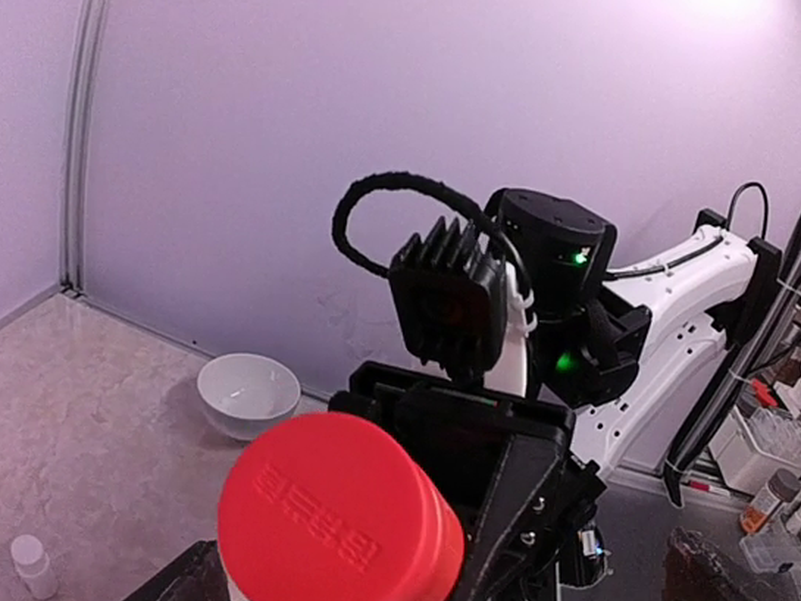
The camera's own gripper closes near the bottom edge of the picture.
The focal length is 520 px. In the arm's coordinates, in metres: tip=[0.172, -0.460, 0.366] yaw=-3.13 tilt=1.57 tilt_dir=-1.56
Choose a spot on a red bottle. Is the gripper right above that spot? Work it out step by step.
Red bottle: at (335, 520)
Going straight down, the gripper lands at: (440, 581)
Error right in the picture ≈ -0.023 m
Error up in the picture ≈ 0.009 m
Picture right, in the arm's axes = (cos(yaw), sin(yaw)) = (cos(-3.13), sin(-3.13)) = (-1.000, -0.012)
Picture up, in the arm's axes = (-sin(yaw), cos(yaw)) = (0.012, -1.000)
Move = error right × picture right + error up × picture up = -0.023 × (-1.000, -0.012) + 0.009 × (0.012, -1.000) = (0.023, -0.009) m
New position = tip + move = (0.172, -0.460) + (0.023, -0.009) = (0.195, -0.469) m
Length of the move = √(0.023² + (-0.009)²) = 0.025 m
Lined up (within 0.02 m)? 0.025 ≥ 0.02, so no
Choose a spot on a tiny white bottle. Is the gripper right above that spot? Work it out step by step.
Tiny white bottle: at (30, 564)
Going straight down, the gripper lands at: (440, 581)
Error right in the picture ≈ -0.246 m
Error up in the picture ≈ 0.109 m
Picture right, in the arm's axes = (cos(yaw), sin(yaw)) = (cos(-3.13), sin(-3.13)) = (-1.000, -0.012)
Picture up, in the arm's axes = (-sin(yaw), cos(yaw)) = (0.012, -1.000)
Move = error right × picture right + error up × picture up = -0.246 × (-1.000, -0.012) + 0.109 × (0.012, -1.000) = (0.247, -0.106) m
New position = tip + move = (0.172, -0.460) + (0.247, -0.106) = (0.419, -0.566) m
Length of the move = √(0.247² + (-0.106)²) = 0.269 m
Lined up (within 0.02 m)? 0.269 ≥ 0.02, so no
